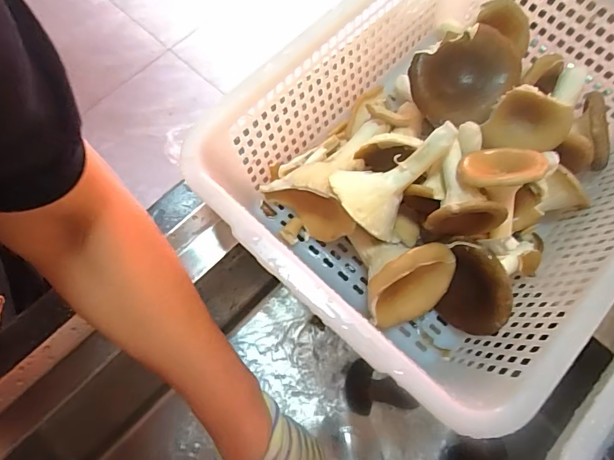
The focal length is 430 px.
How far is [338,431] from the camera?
0.587 m

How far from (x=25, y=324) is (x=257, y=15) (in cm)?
155.6

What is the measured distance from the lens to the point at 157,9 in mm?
1580

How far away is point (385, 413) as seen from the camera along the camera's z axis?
1.966 ft

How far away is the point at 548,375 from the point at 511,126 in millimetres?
202

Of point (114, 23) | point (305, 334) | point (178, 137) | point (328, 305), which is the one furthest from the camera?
point (114, 23)

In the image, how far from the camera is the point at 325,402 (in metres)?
0.601

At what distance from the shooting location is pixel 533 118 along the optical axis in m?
0.351

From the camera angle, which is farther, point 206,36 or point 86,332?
point 206,36

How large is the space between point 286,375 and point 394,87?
41.1 cm

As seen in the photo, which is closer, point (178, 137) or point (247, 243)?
point (247, 243)

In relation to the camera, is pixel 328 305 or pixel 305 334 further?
pixel 305 334

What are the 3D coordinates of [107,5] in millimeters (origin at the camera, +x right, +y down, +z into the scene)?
(-724, -817, 1568)

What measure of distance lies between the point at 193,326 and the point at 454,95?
28.9 cm

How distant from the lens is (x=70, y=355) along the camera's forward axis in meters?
0.376

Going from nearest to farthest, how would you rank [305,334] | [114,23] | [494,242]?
[494,242], [305,334], [114,23]

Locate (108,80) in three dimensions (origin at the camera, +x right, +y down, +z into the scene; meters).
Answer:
(-0.672, -0.509, 1.464)

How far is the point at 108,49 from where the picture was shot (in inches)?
58.17

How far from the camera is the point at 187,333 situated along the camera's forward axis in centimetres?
30.8

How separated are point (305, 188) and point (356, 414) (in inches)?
14.61

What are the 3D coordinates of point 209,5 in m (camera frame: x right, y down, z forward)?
(-0.359, -0.829, 1.586)

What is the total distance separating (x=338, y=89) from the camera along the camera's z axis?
428 mm
